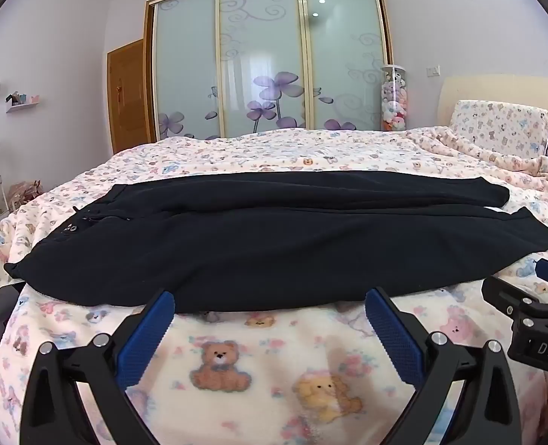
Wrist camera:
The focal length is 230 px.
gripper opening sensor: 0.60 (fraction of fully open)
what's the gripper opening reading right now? 0.60 of fully open
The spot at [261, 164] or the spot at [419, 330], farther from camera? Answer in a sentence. Comparing how far the spot at [261, 164] and the spot at [419, 330] are from the camera, the farther is the spot at [261, 164].
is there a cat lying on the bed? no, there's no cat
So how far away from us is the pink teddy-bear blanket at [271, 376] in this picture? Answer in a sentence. The pink teddy-bear blanket at [271, 376] lies at roughly 10.3 cm from the camera.
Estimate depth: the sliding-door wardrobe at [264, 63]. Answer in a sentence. Relative to the camera, the sliding-door wardrobe at [264, 63] sits at a depth of 181.2 cm.
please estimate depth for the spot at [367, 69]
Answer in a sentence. Judging by eye, the spot at [367, 69] is 180.4 cm from the camera.
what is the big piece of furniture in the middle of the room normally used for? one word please sleeping
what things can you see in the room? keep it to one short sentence a bed with a patterned cover, some black clothing, a wardrobe, a wooden door and a small wall shelf.
